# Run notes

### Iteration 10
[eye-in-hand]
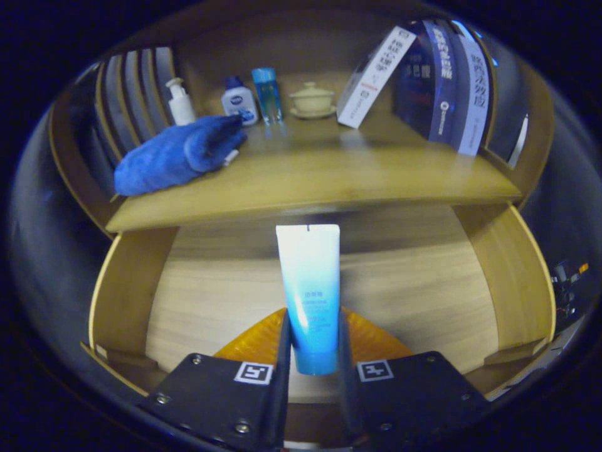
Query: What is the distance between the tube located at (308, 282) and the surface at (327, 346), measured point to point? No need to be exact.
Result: About 0.05 m.
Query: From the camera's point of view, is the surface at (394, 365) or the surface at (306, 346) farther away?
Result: The surface at (306, 346).
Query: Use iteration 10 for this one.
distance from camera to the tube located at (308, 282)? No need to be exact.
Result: About 0.12 m.
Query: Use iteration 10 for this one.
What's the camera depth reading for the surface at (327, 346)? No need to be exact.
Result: About 0.11 m.

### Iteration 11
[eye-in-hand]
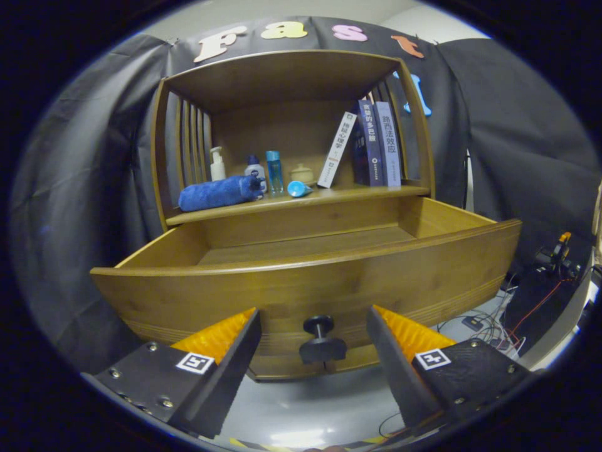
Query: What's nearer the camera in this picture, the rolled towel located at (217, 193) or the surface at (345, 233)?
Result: The rolled towel located at (217, 193).
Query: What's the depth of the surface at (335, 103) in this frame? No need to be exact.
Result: About 0.57 m.
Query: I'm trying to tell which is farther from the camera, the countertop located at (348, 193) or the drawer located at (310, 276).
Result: The countertop.

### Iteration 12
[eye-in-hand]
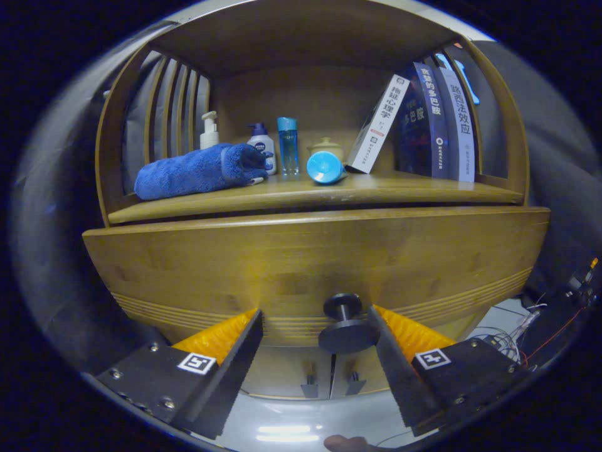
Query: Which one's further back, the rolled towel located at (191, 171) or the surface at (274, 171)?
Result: The surface at (274, 171).
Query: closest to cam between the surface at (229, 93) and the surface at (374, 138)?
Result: The surface at (374, 138).
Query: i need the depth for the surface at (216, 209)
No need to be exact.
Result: About 0.15 m.
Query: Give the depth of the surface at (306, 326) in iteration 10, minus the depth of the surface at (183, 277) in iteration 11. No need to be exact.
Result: -0.02 m.
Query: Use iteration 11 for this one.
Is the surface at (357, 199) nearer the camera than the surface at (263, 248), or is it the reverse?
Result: The surface at (357, 199).
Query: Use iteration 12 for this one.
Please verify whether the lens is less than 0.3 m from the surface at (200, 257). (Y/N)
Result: Y.
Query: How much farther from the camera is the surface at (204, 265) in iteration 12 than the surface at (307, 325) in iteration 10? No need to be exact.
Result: 0.02 m.
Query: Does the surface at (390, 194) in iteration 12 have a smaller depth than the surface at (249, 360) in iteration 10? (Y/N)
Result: N.
